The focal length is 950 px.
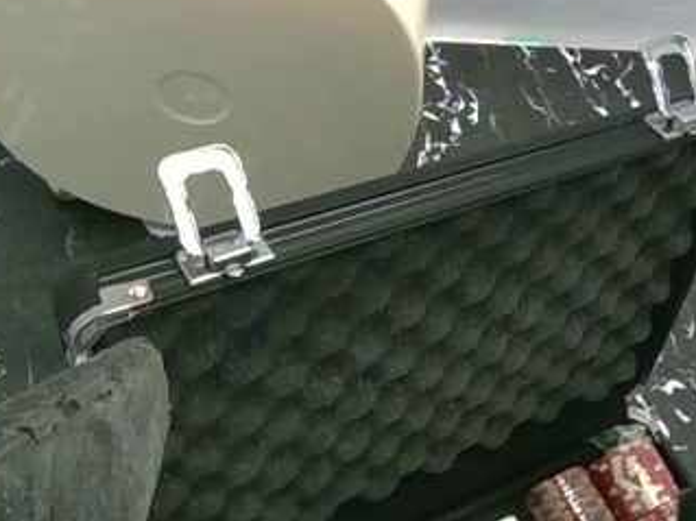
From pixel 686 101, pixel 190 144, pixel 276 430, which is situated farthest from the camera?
pixel 190 144

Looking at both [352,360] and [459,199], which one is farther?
[352,360]

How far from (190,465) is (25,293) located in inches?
8.68

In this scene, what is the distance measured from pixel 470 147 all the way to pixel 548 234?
11.22 inches

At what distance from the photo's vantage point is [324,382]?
38.8 centimetres

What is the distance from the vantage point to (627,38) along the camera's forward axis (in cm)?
76.8

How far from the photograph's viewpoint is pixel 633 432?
20.25 inches

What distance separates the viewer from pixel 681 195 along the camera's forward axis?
42.5cm

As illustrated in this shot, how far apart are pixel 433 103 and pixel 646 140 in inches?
13.28

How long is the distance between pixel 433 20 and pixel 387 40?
30.6 cm

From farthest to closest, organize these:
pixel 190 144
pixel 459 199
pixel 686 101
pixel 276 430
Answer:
1. pixel 190 144
2. pixel 276 430
3. pixel 686 101
4. pixel 459 199

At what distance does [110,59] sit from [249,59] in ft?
0.22

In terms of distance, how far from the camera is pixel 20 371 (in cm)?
53.0

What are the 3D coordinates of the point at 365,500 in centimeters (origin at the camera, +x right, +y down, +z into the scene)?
(1.0, 11.9, 47.3)

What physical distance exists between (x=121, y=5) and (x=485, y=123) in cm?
32.2

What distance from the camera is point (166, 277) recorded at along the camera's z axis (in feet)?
0.98

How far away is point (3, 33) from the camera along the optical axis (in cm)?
45.9

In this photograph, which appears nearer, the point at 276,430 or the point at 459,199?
the point at 459,199

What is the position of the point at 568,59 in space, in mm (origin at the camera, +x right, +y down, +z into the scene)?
(178, -161, 741)

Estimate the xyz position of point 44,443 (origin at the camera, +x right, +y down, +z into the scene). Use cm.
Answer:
(-3.3, 2.0, 11.0)

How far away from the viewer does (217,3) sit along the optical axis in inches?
16.89

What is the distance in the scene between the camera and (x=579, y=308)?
1.504ft
